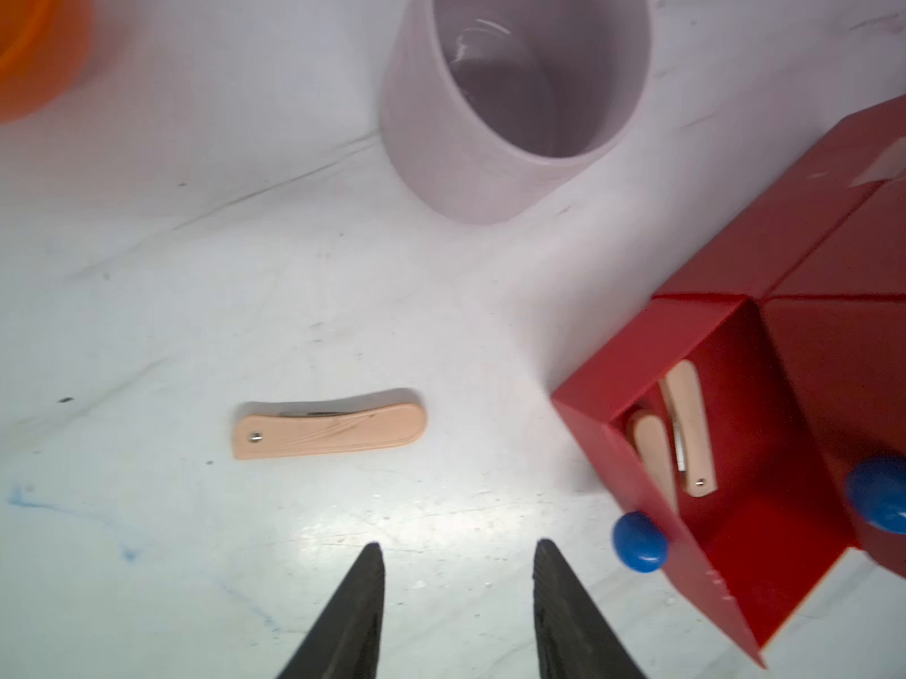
Operator: left or right of the gripper, the drawer at [748, 476]?
Robot: Right.
Operator: Distance of the drawer at [748, 476] from the lens?
Robot: Roughly 29.4 cm.
